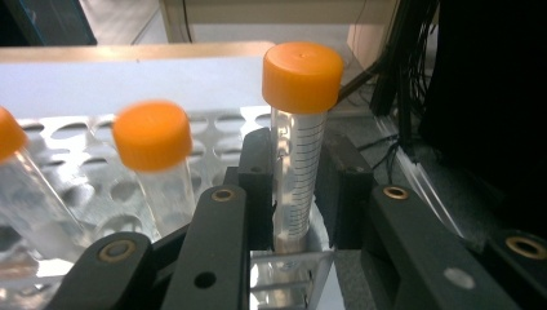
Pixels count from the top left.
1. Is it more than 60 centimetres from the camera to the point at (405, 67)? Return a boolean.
true
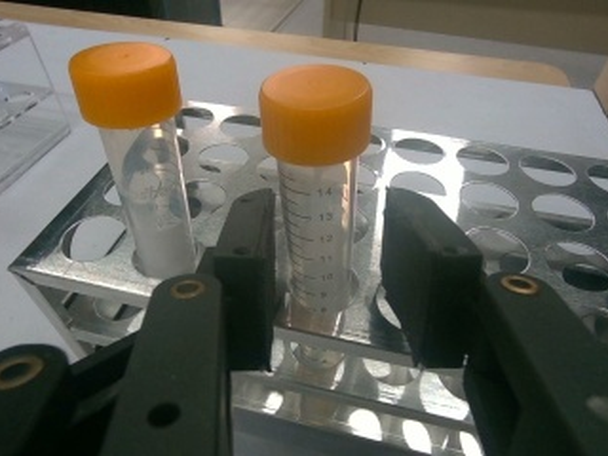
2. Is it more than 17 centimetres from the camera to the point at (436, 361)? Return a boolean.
false
